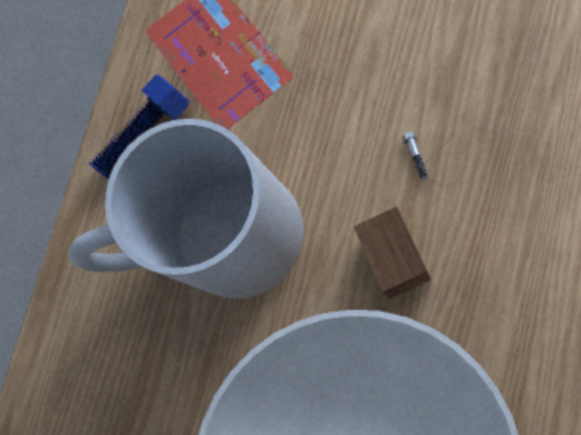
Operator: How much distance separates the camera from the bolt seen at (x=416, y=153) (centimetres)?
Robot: Roughly 43.3 cm from the viewpoint.
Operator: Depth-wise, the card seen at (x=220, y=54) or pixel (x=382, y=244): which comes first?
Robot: The nearer one is pixel (x=382, y=244).
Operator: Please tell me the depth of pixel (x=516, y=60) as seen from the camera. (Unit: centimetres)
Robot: Around 43.7 cm.
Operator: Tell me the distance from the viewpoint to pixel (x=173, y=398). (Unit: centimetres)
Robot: The camera is 44.2 cm from pixel (x=173, y=398).
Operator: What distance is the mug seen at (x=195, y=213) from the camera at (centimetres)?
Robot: The camera is 45.9 cm from the mug seen at (x=195, y=213).
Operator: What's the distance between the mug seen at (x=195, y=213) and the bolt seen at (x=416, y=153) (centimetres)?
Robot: roughly 13.0 cm
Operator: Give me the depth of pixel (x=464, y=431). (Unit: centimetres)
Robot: The camera is 38.9 cm from pixel (x=464, y=431).
